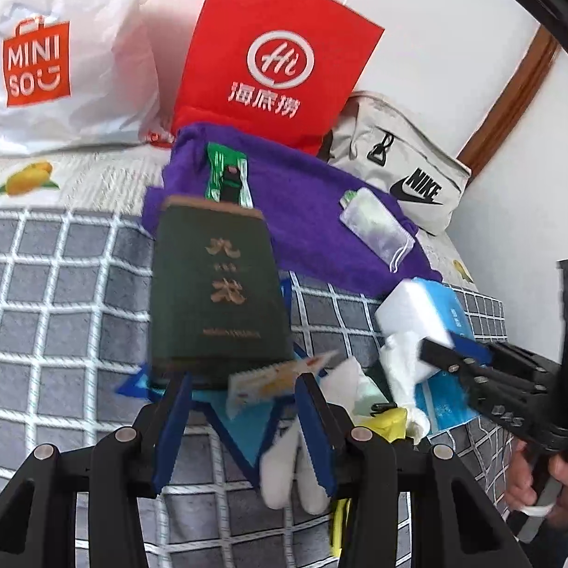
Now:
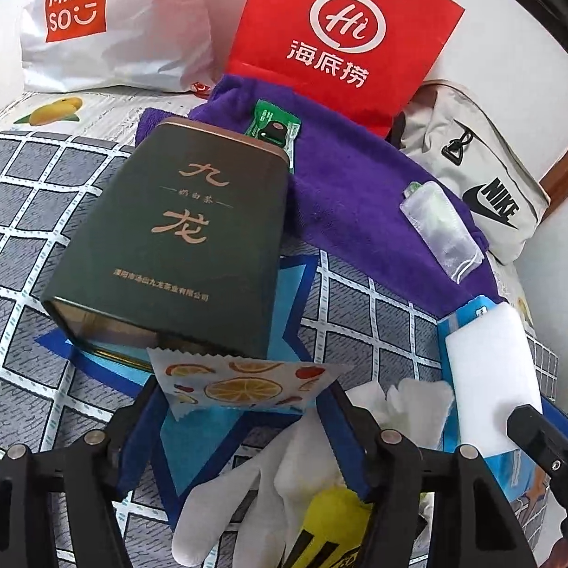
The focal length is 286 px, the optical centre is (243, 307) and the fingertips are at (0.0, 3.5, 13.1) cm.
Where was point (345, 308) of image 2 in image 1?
[317, 311]
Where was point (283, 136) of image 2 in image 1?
[238, 177]
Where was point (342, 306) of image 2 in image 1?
[315, 311]
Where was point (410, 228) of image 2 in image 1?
[351, 233]
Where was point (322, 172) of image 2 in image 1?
[275, 204]
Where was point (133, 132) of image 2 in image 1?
[115, 196]
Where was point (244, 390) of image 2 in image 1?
[276, 385]
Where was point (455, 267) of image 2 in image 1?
[392, 256]
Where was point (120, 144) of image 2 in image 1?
[116, 212]
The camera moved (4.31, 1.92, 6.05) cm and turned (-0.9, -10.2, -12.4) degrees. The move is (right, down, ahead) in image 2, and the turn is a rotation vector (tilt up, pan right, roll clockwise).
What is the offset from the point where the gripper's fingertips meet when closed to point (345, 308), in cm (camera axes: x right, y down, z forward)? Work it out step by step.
Match in image 1: (317, 311)
Lens distortion: too large to triangulate
Depth by eye ≈ 17.8 cm
Right of the camera ≈ 6.7 cm
Down from the camera ≈ 0.0 cm
Offset = (right, down, depth) - fingertips = (6.7, 0.0, 17.8) - (0.0, 3.5, 13.1) = (6.7, -3.5, 4.7) cm
If I closed now, would that point be between the fingertips? no
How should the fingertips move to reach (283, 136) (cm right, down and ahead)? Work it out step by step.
Match in image 1: (238, 177)
Lens distortion: too large to triangulate
Depth by eye ≈ 24.1 cm
Right of the camera ≈ 3.9 cm
Down from the camera ≈ -16.7 cm
Offset = (right, down, depth) - fingertips = (3.9, -16.7, 24.1) - (0.0, 3.5, 13.1) = (3.9, -20.2, 11.0) cm
If I closed now, would that point be between the fingertips? no
